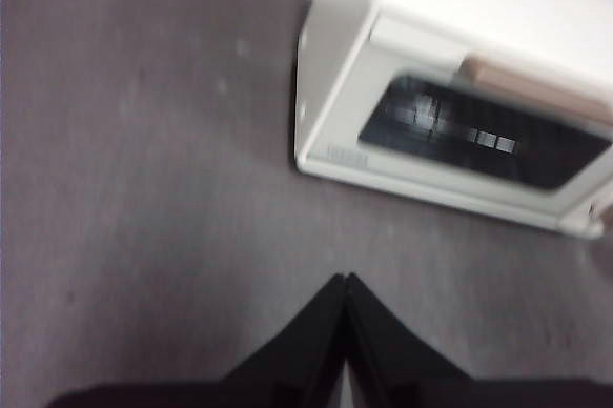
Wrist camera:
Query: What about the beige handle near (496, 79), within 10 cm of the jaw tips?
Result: no
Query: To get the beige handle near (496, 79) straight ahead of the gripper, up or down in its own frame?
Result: up
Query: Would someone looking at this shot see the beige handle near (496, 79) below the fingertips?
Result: no
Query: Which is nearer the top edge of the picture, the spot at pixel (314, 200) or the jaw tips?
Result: the spot at pixel (314, 200)
